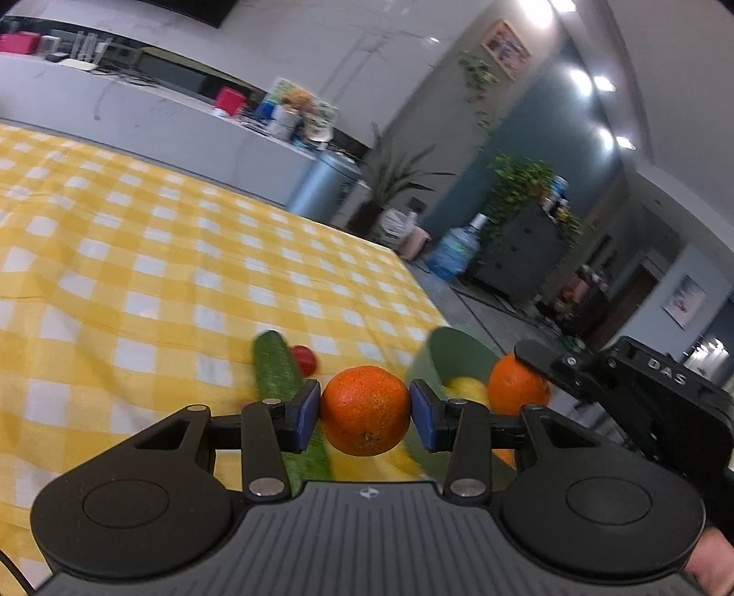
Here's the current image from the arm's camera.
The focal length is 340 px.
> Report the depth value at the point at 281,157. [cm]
151.2 centimetres
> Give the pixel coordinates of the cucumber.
275,372
